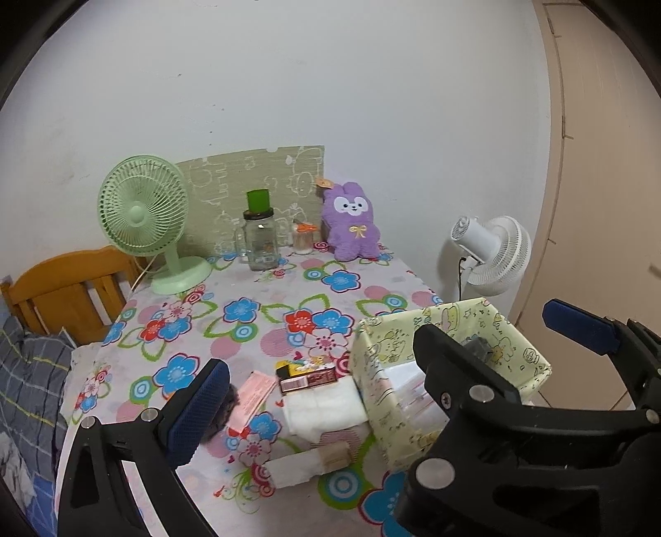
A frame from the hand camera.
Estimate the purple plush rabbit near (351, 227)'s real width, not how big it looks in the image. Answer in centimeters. I'd say 13.2 cm.
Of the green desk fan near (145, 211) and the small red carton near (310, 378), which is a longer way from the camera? The more distant is the green desk fan.
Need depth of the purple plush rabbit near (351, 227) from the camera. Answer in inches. That's 23.9 in.
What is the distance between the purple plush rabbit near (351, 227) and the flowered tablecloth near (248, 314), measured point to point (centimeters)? About 32.3 cm apart.
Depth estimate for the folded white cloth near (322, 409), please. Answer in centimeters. 26.0 cm or so.
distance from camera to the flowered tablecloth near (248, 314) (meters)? I'd say 0.449 m.
